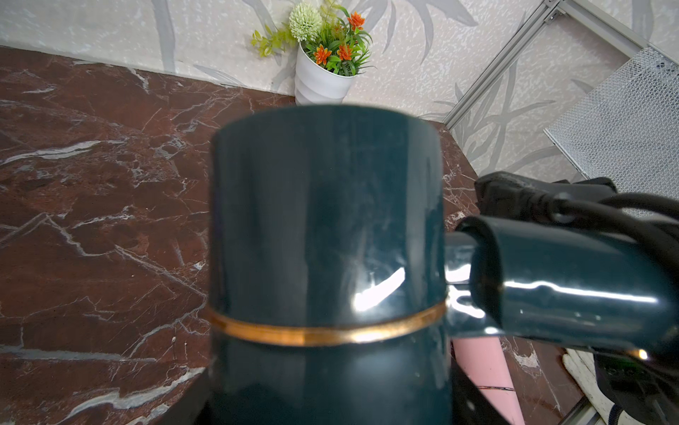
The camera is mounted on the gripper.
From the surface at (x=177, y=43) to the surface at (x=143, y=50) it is 6.1 cm.
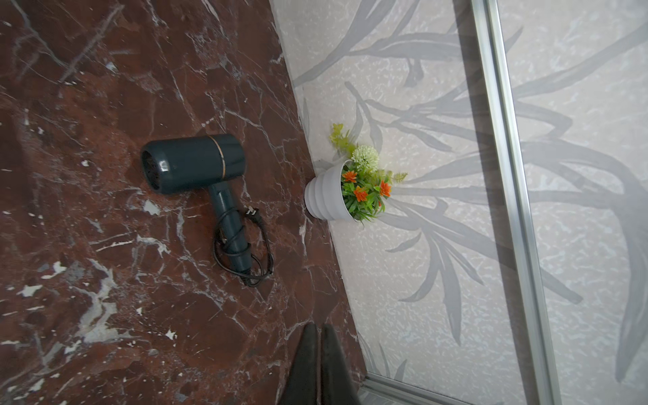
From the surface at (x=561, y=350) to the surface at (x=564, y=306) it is 8.3 cm.
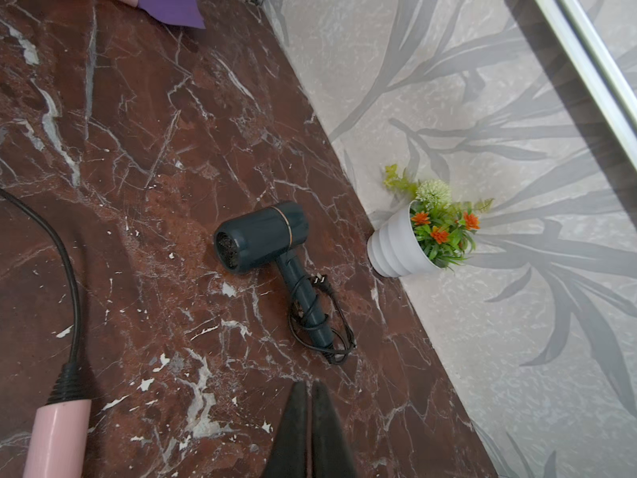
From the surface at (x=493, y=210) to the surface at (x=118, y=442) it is 59.6 cm.
